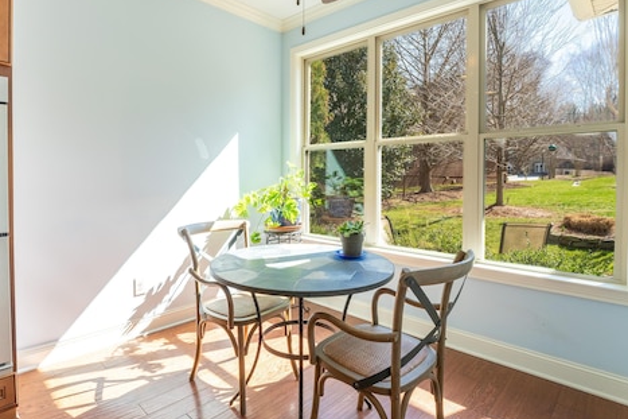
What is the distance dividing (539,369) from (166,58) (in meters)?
3.42

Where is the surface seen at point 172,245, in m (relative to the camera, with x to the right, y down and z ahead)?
(-1.18, 0.29, 2.95)

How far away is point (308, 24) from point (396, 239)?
2.25 meters

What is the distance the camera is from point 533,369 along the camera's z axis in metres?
2.44

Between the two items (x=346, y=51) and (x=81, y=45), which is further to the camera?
(x=346, y=51)

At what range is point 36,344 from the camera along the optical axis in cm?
229

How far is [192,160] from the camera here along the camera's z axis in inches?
119

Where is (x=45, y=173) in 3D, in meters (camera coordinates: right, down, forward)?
(-1.75, -0.24, 2.22)

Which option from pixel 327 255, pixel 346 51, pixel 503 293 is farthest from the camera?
pixel 346 51

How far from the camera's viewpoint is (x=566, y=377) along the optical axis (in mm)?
2338

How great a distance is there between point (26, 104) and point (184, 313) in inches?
76.6

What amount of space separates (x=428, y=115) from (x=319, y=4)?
58.7 inches

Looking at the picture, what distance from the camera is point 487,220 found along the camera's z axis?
2682 mm

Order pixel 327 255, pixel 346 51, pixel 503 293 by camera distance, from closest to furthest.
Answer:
1. pixel 327 255
2. pixel 503 293
3. pixel 346 51

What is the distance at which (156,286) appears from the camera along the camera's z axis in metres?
2.87

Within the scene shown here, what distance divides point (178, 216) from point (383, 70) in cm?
220

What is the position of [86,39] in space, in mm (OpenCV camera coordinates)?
(-1587, -1184, 2337)

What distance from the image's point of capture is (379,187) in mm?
3271

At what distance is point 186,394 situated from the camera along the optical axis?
211 centimetres

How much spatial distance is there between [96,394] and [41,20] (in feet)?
7.61

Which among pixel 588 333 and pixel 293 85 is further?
pixel 293 85

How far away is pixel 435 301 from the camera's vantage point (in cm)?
277
